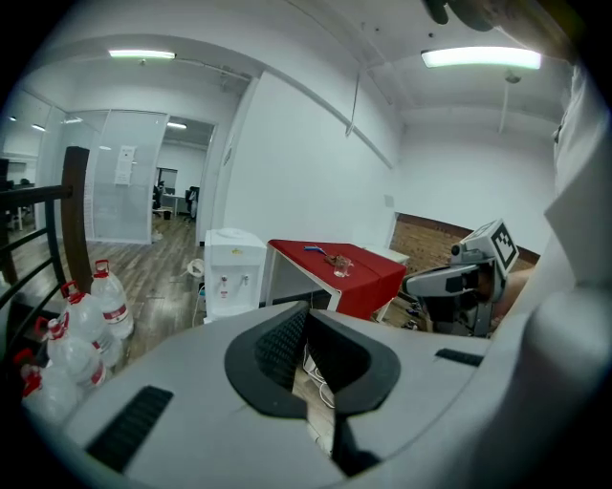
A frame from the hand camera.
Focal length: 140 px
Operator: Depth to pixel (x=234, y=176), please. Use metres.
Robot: 0.902 m
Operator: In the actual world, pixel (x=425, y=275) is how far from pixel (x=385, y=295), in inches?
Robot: 41.5 in
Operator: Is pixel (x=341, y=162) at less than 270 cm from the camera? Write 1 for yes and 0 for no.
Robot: 1
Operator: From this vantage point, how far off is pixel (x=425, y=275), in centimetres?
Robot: 15.3 cm
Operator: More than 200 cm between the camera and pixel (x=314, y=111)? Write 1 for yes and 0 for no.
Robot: 0
